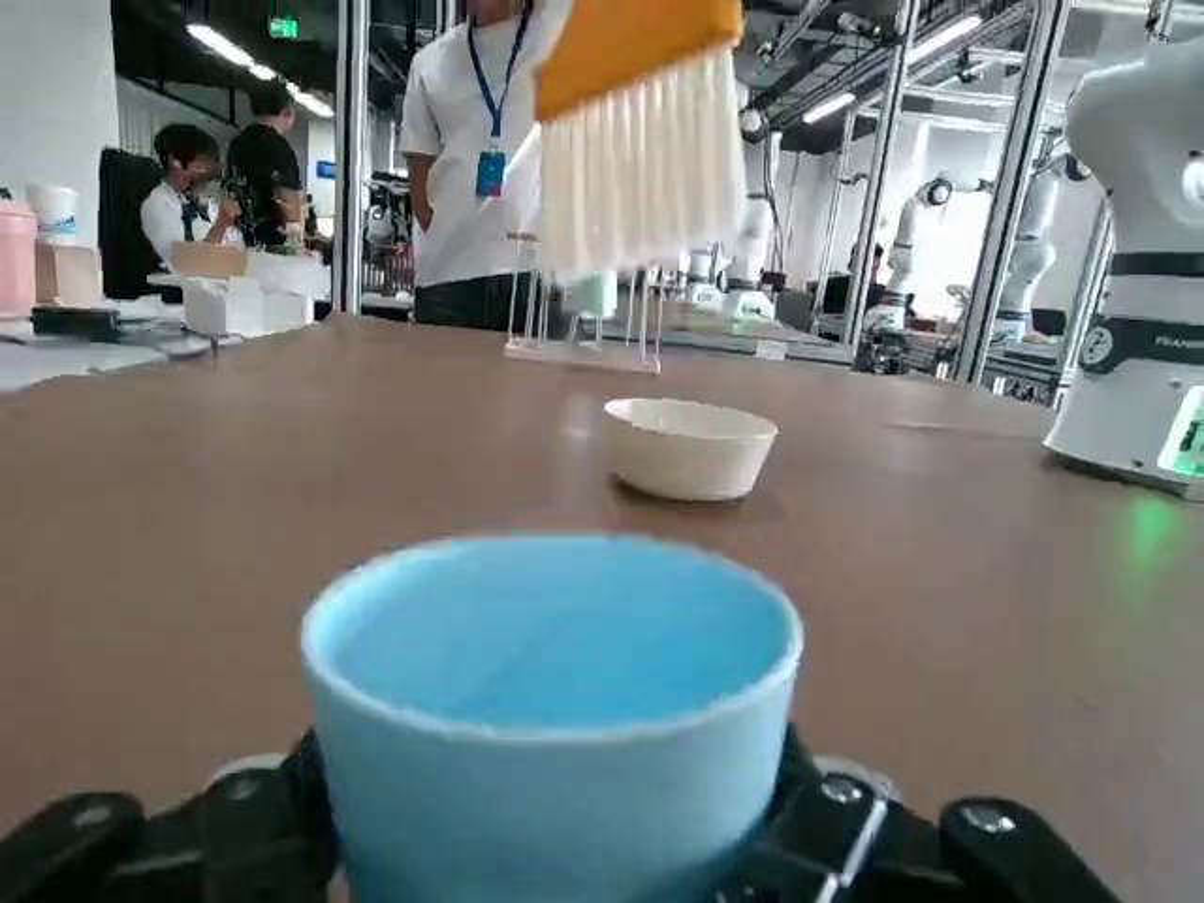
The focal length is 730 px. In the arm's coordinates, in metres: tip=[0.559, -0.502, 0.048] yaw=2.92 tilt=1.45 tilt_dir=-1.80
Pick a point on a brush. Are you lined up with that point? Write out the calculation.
Brush: at (640, 132)
Where the gripper would land if it went straight down: (566, 698)
Gap right in the image ~ 0.007 m
Gap up in the image ~ 0.232 m
Image right, in the arm's axes = (cos(yaw), sin(yaw)) = (cos(2.92), sin(2.92)) = (-0.976, 0.220)
Image up, in the arm's axes = (-sin(yaw), cos(yaw)) = (-0.220, -0.976)
Move = gap right * image right + gap up * image up = 0.007 * (-0.976, 0.220) + 0.232 * (-0.220, -0.976) = (-0.058, -0.225) m
Target = tip + move = (0.559, -0.502) + (-0.058, -0.225) = (0.501, -0.727) m
Distance to move = sqrt((-0.058)**2 + (-0.225)**2) = 0.232 m
Lined up (within 0.02 m)? 0.232 >= 0.02, so no
